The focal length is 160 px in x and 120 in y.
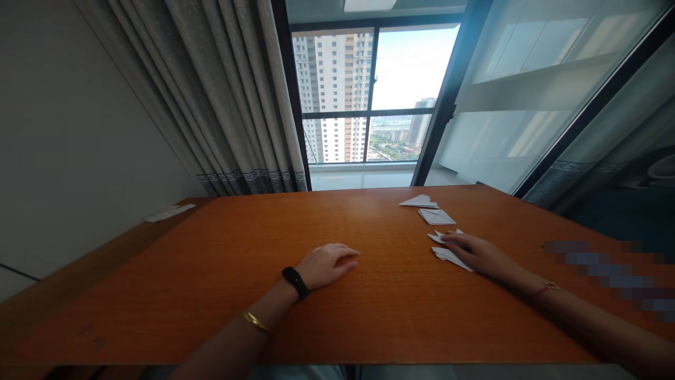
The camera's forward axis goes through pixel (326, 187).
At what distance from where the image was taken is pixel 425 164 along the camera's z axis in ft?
4.186

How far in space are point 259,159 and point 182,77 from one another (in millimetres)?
567

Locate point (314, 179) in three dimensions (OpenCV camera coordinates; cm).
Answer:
(-23.5, -21.1, 310.2)

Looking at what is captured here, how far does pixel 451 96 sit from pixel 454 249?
115.6 cm

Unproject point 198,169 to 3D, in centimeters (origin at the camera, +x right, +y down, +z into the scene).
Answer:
(-86.6, -15.9, 109.5)

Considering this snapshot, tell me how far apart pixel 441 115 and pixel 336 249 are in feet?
4.122

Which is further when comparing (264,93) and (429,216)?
(264,93)

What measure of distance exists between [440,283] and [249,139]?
1.155 m

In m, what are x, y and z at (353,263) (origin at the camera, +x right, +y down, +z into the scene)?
(0.054, 0.206, 0.336)

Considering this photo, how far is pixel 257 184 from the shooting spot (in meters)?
1.183

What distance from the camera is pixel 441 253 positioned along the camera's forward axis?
0.367 m

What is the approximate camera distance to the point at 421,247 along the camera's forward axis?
39.5cm

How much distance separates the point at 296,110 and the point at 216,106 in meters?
0.404

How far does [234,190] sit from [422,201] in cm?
116.6

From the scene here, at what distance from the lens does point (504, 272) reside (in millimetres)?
292

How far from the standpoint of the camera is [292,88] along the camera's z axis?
35.76 inches

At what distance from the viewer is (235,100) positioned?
845 millimetres

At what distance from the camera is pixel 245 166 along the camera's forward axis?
1.063m

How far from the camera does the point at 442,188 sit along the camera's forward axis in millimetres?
829
